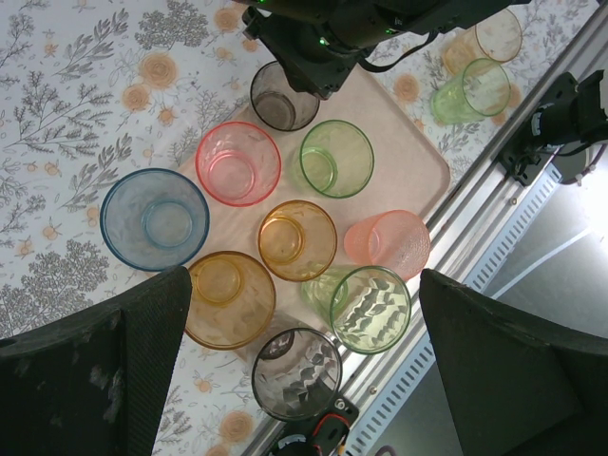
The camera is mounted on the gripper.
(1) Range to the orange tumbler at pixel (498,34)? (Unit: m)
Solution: I'd estimate 0.476 metres.
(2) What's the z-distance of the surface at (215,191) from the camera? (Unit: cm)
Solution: 43.9 centimetres from the camera.
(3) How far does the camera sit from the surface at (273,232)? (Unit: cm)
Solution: The depth is 45.6 centimetres.
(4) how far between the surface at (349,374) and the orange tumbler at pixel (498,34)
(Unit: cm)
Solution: Best guess: 48.5 centimetres.
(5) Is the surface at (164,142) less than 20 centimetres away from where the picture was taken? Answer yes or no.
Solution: no
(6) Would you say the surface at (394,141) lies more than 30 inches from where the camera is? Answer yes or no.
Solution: no
